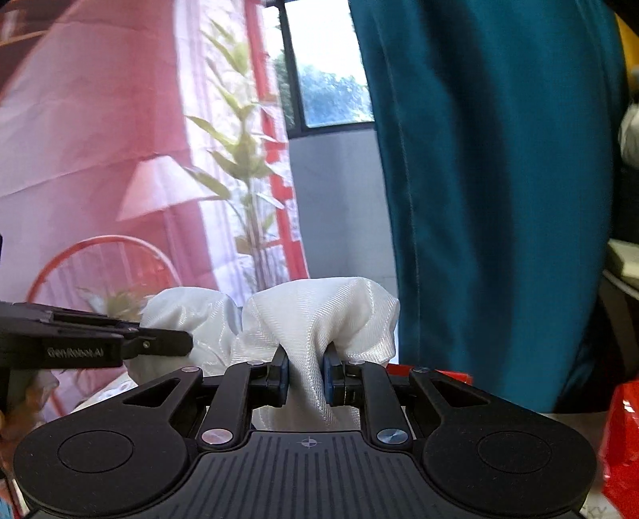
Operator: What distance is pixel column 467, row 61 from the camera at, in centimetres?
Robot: 20.9 cm.
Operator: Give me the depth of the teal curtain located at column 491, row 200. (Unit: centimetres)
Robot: 26.6 cm.
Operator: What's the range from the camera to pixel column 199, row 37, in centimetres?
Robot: 57.7 cm.
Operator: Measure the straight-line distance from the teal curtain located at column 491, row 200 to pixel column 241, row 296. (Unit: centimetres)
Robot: 73.3 cm.
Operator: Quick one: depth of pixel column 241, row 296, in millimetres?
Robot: 874 mm.
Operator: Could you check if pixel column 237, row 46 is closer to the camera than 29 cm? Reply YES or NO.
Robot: NO.
